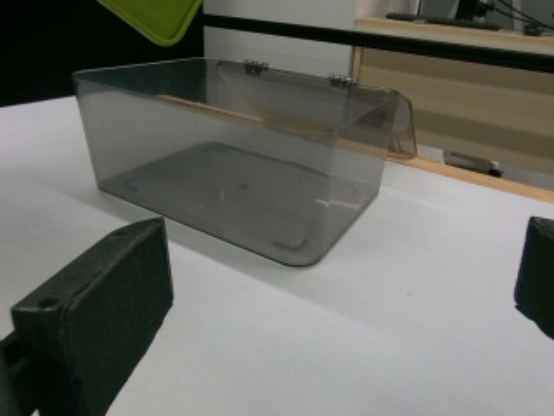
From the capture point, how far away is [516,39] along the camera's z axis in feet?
3.672

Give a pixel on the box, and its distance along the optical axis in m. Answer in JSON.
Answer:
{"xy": [239, 174], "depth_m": 0.251}

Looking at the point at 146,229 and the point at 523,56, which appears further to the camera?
the point at 523,56

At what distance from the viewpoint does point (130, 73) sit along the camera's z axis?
0.352 metres

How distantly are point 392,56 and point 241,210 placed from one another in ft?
4.357

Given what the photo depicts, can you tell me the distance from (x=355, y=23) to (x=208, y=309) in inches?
55.79

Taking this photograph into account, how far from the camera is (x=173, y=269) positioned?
0.257 metres

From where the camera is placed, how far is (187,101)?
41.4 cm

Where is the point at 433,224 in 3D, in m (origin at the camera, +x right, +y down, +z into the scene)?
(0.138, 0.014, 0.320)

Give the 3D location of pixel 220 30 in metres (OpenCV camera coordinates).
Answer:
(-0.243, -0.778, 1.670)

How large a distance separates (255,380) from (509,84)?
54.12 inches

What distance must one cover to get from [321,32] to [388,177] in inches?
36.21

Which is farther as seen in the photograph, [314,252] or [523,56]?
[523,56]

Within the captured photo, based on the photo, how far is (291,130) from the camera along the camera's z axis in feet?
0.723

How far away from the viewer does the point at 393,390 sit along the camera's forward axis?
18.0 cm

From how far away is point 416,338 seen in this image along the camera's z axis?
0.684 ft

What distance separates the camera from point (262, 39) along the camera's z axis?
5.227ft

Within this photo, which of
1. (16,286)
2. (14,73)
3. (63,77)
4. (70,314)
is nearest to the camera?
(70,314)

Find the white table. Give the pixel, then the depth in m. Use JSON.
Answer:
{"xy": [428, 286], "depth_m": 0.247}
